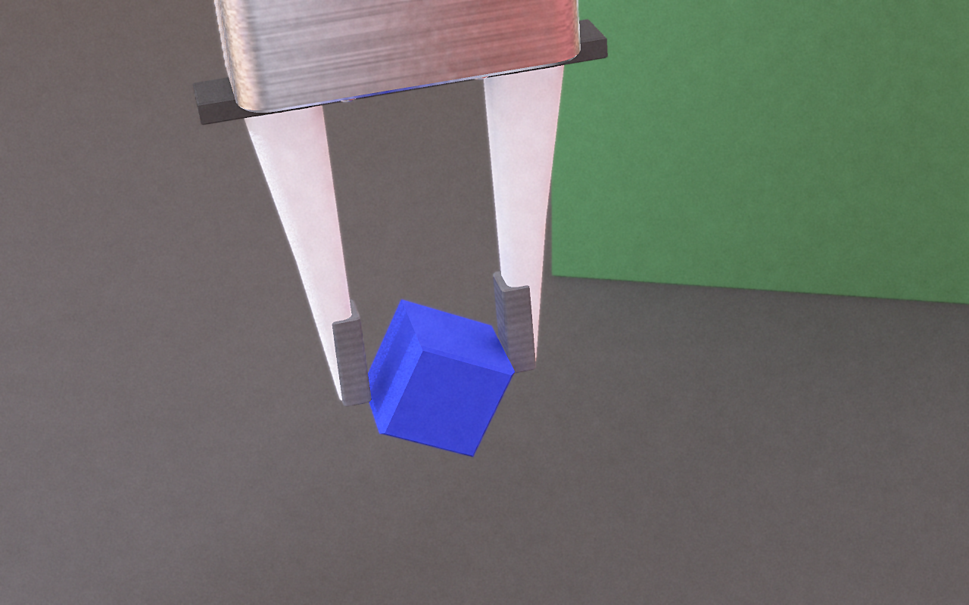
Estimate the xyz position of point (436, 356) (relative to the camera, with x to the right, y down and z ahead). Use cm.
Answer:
(-1.3, 1.5, 44.0)

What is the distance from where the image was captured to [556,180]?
2.064 metres

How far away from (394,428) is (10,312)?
70.03 inches

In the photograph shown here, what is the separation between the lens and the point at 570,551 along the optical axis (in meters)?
1.712

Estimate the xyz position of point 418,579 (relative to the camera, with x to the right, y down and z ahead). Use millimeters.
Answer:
(-70, 294, 1683)

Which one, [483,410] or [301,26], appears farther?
[483,410]

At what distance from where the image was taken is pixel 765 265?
2085mm

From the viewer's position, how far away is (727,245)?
81.76 inches

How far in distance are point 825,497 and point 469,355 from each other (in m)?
1.395

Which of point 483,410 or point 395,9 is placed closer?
point 395,9

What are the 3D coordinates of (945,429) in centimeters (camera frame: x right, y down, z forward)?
(54.0, 14.9, 186.2)

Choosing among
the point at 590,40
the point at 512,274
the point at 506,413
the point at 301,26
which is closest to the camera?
the point at 301,26

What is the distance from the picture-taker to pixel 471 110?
2.557m

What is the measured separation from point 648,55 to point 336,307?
5.105 feet

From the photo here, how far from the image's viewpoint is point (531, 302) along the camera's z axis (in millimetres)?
450

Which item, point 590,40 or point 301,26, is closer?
point 301,26

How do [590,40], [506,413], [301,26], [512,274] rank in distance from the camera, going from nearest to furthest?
1. [301,26]
2. [590,40]
3. [512,274]
4. [506,413]

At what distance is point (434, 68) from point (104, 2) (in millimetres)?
2702

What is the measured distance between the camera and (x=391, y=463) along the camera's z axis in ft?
6.038

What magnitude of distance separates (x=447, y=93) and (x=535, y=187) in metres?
2.202

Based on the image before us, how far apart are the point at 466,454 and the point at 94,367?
5.351ft

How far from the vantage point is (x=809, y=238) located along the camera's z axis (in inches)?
80.73

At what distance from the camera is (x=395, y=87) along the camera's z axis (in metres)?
0.392
